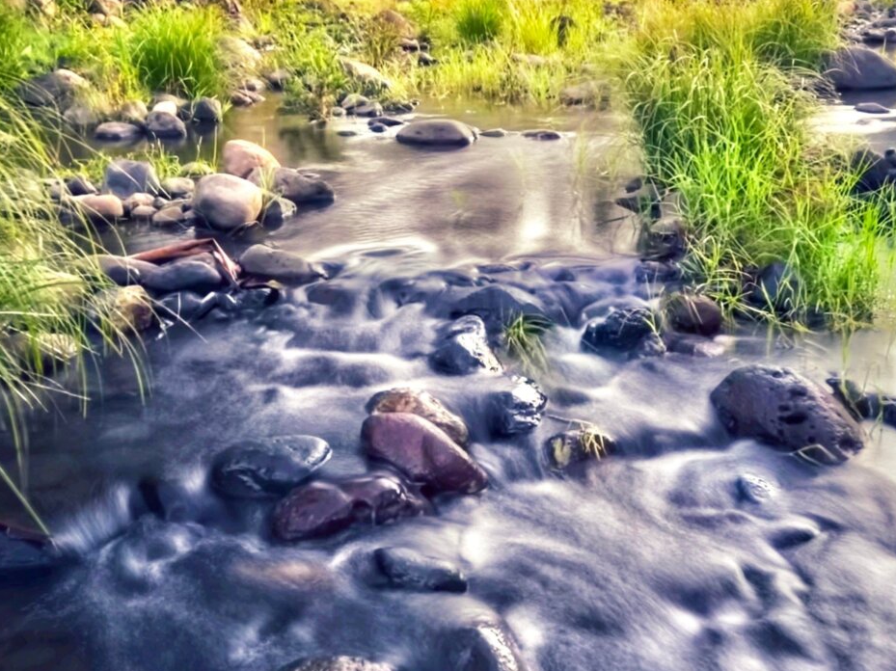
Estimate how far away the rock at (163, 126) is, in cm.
853.9
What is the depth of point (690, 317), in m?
4.789
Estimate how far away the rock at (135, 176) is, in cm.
668.0
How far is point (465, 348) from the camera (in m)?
4.422
